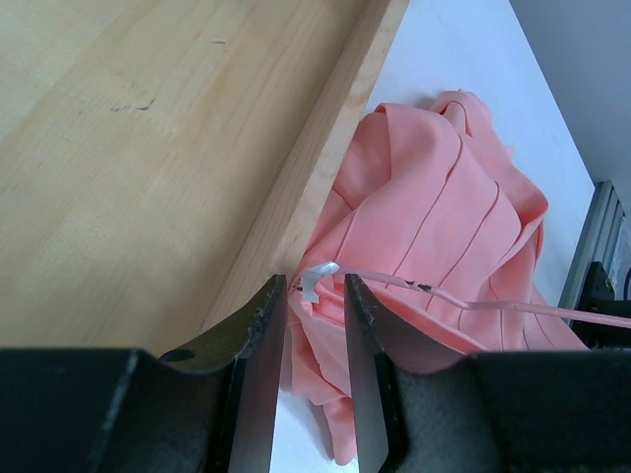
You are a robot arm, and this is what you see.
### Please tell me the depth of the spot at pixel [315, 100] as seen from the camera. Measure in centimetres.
29 centimetres

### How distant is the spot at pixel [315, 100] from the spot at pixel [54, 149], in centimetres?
17 centimetres

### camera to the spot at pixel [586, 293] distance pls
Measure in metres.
0.54 metres

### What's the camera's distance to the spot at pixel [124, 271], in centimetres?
19 centimetres

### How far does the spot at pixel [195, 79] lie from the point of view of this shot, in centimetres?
23 centimetres

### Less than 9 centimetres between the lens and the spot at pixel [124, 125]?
no

